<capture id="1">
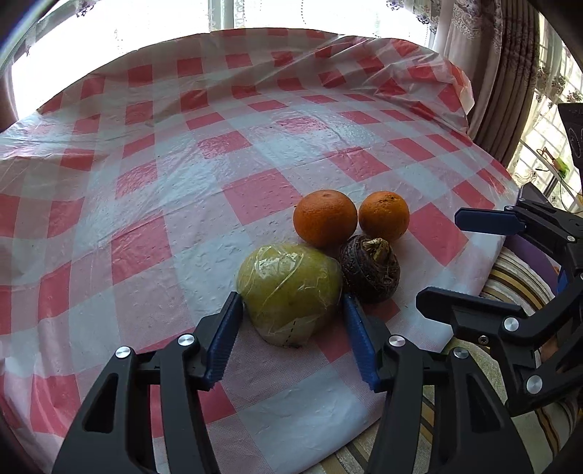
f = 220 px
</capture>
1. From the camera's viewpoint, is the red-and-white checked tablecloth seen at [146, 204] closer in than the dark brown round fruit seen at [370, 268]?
No.
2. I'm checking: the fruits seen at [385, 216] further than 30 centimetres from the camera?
No.
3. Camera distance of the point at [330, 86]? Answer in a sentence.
The picture puts the point at [330, 86] at a depth of 45.4 centimetres.
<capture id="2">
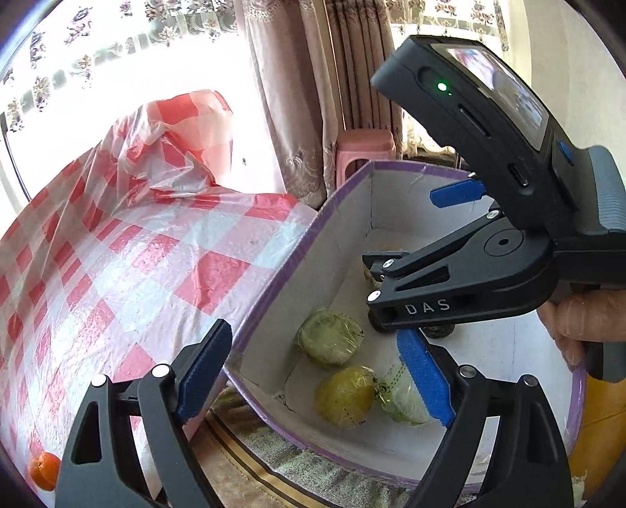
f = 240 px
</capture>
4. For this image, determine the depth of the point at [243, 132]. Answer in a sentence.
In this image, the depth of the point at [243, 132] is roughly 92.1 centimetres.
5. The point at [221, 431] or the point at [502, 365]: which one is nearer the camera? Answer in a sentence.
Between the point at [502, 365] and the point at [221, 431], the nearer to the camera turns out to be the point at [221, 431].
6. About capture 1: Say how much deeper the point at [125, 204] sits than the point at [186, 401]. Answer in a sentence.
Depth-wise, the point at [125, 204] exceeds the point at [186, 401] by 13.4 centimetres.
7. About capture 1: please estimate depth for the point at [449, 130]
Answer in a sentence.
The point at [449, 130] lies at roughly 35.1 centimetres from the camera.
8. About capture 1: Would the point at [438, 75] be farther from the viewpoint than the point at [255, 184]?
Yes.
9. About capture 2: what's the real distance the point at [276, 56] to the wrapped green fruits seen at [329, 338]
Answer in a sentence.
The estimated distance from the wrapped green fruits seen at [329, 338] to the point at [276, 56] is 97.0 centimetres.
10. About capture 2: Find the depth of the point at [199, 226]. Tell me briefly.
The depth of the point at [199, 226] is 25.5 centimetres.
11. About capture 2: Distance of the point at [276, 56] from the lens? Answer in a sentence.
From the look of it, the point at [276, 56] is 66.3 centimetres from the camera.
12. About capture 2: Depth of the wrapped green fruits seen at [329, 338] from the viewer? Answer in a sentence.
The distance from the camera to the wrapped green fruits seen at [329, 338] is 22.2 centimetres.
